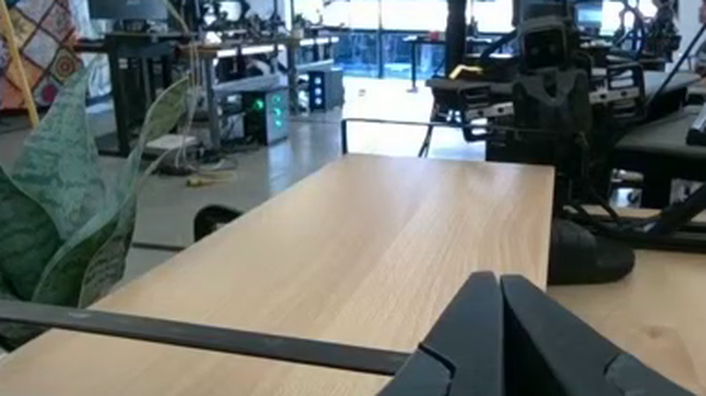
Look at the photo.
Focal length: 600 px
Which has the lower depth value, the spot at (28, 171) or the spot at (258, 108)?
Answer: the spot at (28, 171)
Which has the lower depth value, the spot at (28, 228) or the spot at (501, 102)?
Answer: the spot at (28, 228)
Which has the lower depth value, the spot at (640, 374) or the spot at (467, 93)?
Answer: the spot at (640, 374)
